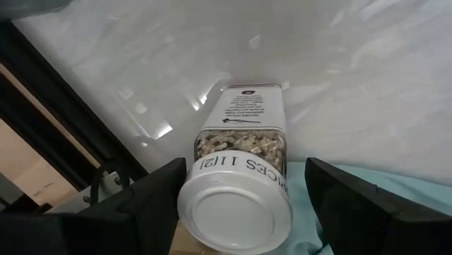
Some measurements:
Question: How far left/right must the TCP travel to sit in line with the teal cloth at [431, 195] (meters)? Digits only. Count right as positive.
Answer: 0.148

Question: How far left/right must the TCP travel to sit in line with the spice jar at [234, 210] (meters)? Digits only. Count right as positive.
Answer: -0.007

Question: In the wrist camera, up or down from the end effector centerline, how far is the spice jar at [234, 210] (meters)? Digits only. Positive means down.
Answer: 0.001

Question: Along the approach vector, what's the offset from the TCP to the teal cloth at [431, 195] (meters)? Digits only.
Answer: 0.052

